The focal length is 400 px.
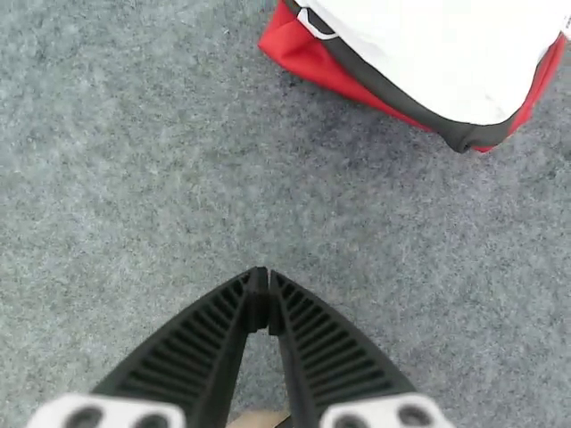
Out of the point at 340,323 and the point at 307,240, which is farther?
the point at 307,240

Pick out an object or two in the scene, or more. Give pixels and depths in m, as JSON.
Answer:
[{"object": "folded white shirt", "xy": [428, 45], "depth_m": 0.174}, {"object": "folded red shirt", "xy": [308, 54], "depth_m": 0.221}]

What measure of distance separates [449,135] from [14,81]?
0.847ft

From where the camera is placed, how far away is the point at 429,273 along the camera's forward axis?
0.223 metres

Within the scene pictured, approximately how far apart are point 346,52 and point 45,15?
0.634 ft

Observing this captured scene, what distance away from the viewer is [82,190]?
0.246 metres

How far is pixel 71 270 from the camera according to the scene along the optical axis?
24.5 cm

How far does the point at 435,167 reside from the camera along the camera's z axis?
0.232 meters

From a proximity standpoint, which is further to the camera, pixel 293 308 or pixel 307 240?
pixel 307 240

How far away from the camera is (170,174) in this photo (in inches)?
9.53

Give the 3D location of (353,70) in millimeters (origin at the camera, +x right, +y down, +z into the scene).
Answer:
(31, -72, 203)

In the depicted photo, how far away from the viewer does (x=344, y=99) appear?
23.8cm

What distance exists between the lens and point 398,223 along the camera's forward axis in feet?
0.748

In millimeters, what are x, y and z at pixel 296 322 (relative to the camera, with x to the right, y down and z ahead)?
(1, 28, 106)

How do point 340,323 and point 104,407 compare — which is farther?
point 340,323

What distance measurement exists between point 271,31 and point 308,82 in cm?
3.5

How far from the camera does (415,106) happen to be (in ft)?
0.608

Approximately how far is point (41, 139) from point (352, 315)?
0.215 m
